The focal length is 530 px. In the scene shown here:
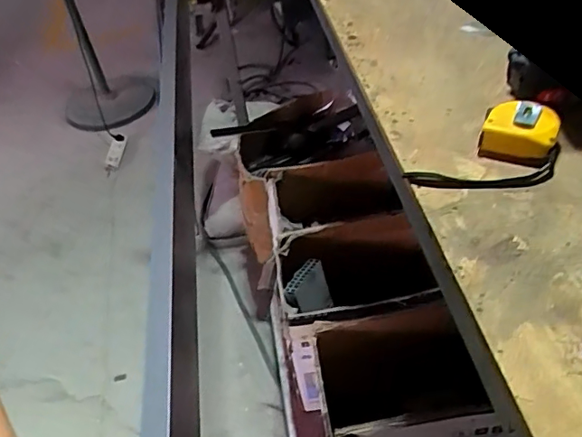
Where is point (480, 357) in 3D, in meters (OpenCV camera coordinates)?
(0.138, 0.101, 0.385)

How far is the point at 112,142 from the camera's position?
2253 millimetres

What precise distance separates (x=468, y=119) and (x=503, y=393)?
29.6 cm

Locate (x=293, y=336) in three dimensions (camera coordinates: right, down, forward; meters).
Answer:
(0.004, 0.204, 0.918)

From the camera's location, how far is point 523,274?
1.353 ft

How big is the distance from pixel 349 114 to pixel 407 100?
2.560ft

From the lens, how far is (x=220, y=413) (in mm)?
1306

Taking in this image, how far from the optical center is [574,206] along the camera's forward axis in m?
0.462

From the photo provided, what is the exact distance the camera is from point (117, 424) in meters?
1.344

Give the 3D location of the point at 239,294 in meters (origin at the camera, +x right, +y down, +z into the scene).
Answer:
(-0.153, 0.225, 1.558)

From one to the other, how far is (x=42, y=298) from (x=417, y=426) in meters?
1.342

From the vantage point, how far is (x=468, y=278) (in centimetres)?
41.4

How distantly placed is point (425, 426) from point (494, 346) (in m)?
0.442

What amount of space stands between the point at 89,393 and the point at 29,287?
0.515m

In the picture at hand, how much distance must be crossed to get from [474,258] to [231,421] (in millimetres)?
1021

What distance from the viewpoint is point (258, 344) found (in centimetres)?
145.6

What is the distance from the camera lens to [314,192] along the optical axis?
124.0 centimetres

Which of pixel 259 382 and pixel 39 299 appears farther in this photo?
pixel 39 299

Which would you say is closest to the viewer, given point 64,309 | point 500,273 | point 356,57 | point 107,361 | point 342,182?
point 500,273

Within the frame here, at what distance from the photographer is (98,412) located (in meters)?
1.355

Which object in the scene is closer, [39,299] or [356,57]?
[356,57]

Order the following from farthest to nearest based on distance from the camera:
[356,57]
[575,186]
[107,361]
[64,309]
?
[64,309]
[107,361]
[356,57]
[575,186]

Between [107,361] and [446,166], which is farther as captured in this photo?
[107,361]
